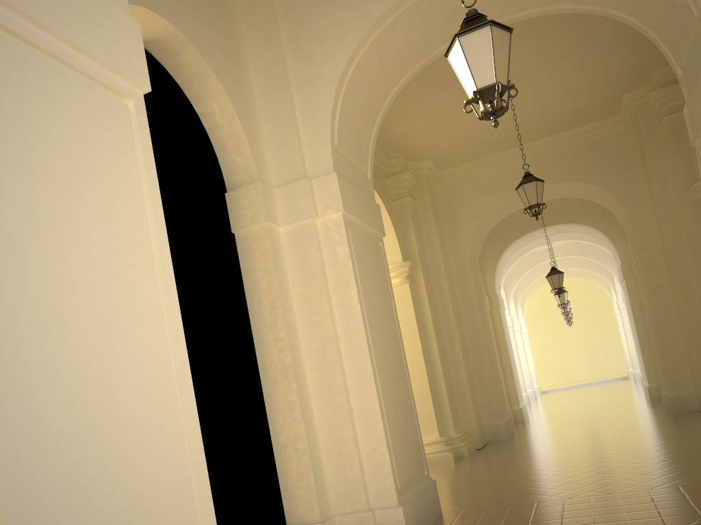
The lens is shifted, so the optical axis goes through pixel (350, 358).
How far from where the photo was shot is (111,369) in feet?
9.23

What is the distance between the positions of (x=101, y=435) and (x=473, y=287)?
12.5m

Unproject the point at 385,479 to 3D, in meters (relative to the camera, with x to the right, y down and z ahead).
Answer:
(0.36, 1.26, 6.21)

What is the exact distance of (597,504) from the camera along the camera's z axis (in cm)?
639

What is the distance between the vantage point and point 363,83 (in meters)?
6.86

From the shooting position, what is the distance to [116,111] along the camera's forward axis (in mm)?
3229

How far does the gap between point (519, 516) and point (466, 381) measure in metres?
7.01

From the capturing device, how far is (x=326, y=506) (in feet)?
20.4

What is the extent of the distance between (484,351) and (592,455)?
16.4 ft

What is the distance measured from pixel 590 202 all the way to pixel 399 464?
14089 mm

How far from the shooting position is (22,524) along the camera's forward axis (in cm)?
223

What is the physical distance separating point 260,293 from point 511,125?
339 inches

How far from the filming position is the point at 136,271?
3.12 metres

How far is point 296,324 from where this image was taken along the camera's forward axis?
254 inches

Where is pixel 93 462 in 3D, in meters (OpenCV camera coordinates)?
(-1.11, 0.45, 2.60)

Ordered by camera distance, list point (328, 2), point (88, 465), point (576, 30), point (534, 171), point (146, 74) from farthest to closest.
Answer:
1. point (534, 171)
2. point (576, 30)
3. point (328, 2)
4. point (146, 74)
5. point (88, 465)

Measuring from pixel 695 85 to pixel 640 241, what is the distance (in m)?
7.74

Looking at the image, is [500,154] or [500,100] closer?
[500,100]

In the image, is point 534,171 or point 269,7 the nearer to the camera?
point 269,7

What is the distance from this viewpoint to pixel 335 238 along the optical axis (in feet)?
21.0

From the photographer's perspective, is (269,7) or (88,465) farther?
(269,7)

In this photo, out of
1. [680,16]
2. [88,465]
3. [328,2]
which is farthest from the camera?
[328,2]

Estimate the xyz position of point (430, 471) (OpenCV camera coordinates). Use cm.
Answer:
(152, 214, 1132)
